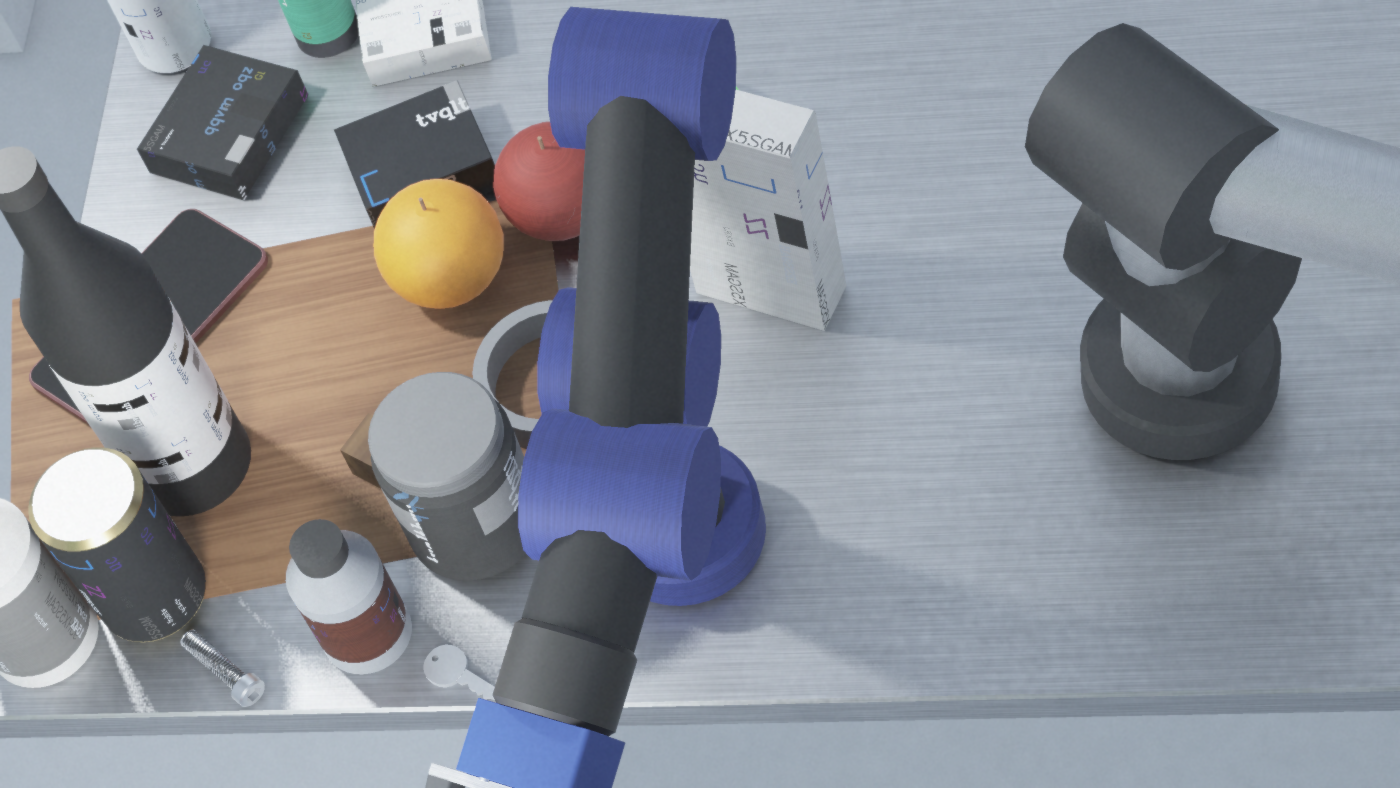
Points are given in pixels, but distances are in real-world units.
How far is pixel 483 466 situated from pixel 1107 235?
36.2cm

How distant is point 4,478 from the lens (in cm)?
273.0

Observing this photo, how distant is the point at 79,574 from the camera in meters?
1.450

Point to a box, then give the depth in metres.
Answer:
(416, 147), 1.648 metres

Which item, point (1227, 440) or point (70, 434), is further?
point (70, 434)

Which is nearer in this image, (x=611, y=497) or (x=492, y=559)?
(x=611, y=497)

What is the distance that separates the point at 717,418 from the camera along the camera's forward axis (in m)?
1.547

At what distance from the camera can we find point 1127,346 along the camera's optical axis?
4.797 ft

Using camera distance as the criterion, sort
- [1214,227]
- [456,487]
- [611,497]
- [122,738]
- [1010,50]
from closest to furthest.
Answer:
[611,497] < [1214,227] < [456,487] < [1010,50] < [122,738]

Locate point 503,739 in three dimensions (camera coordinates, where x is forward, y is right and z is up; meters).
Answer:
(1.197, -0.091, -0.160)

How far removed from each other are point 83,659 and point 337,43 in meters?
0.461

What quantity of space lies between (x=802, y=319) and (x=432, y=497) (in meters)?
0.270

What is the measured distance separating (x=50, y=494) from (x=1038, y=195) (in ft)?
2.027

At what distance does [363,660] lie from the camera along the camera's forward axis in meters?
1.477

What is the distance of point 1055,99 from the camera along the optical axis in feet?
4.218

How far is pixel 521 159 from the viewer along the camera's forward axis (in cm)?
158.6

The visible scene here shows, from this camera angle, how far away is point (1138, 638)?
143.1 centimetres

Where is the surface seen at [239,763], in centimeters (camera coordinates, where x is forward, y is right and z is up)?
(251.2, -44.7, -35.9)

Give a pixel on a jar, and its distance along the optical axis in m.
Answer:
(450,474), 1.420 m
